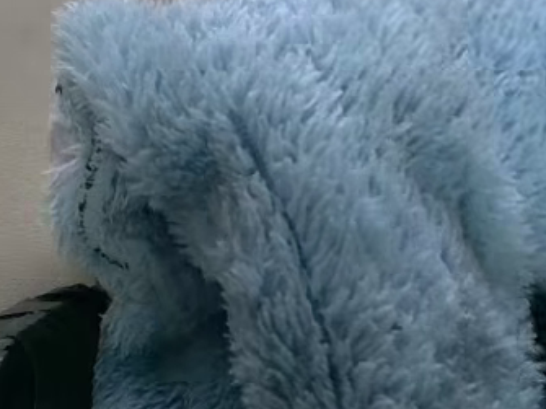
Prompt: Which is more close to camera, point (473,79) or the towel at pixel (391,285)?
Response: The towel at pixel (391,285)

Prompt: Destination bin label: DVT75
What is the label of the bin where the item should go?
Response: DVT75

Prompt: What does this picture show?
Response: It shows a close-up of a fluffy, light blue piece of fabric with dark stitching along one edge, against a plain pale background.

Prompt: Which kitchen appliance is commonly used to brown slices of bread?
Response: A toaster

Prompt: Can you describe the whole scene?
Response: A soft, shaggy blue fabric fills most of the view, hanging in loose folds. Dark parts poke in at the lower left and right edges, and a plain beige surface is visible on the left.

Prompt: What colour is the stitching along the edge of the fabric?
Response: The stitching is black or very dark.

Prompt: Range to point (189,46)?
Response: 7.2 cm

